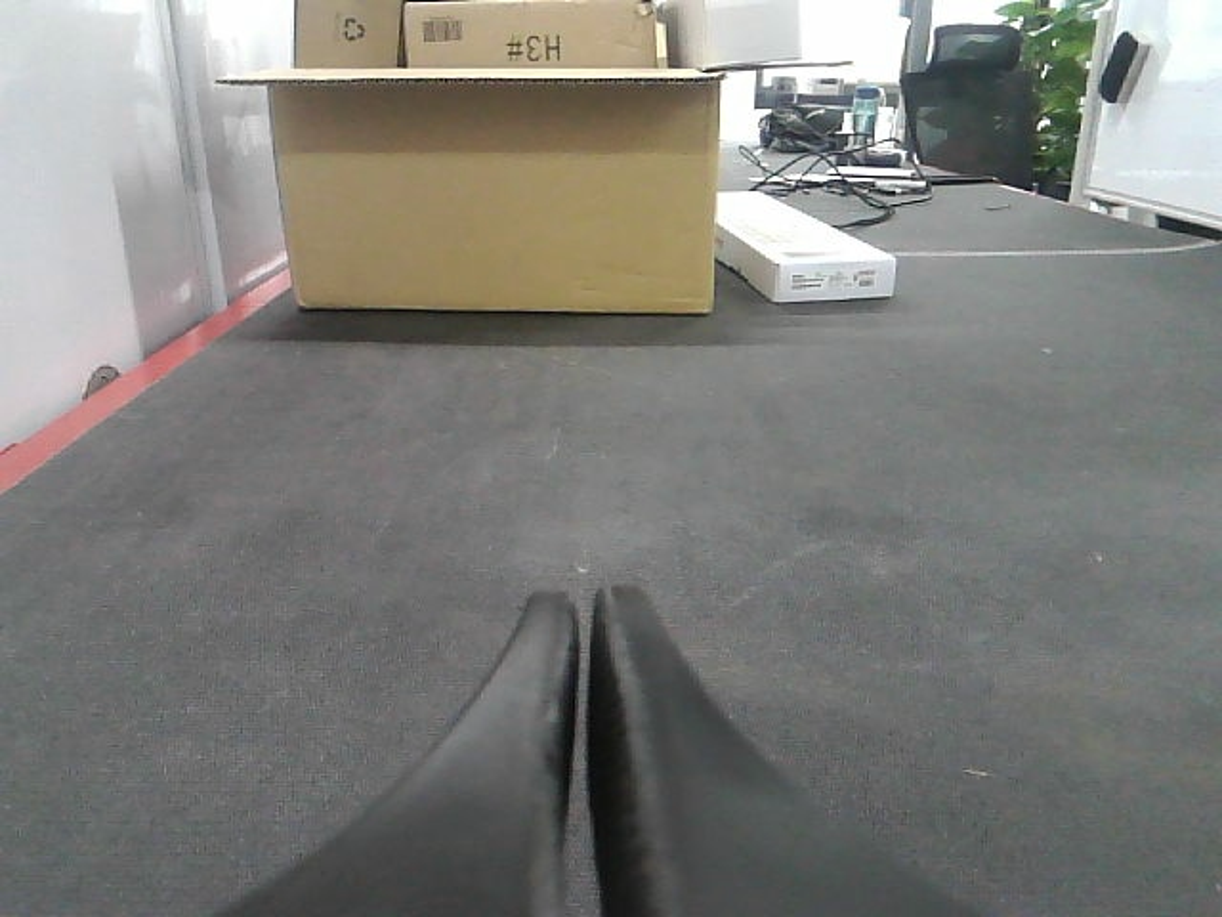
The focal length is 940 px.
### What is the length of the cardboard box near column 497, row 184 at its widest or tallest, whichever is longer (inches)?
16.4 in

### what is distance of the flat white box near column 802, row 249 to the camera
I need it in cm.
110.5 cm

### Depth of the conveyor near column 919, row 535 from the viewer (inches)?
20.9 in

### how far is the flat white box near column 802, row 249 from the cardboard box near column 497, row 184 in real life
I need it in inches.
14.6 in

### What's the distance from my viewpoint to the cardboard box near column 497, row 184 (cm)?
96.7 cm

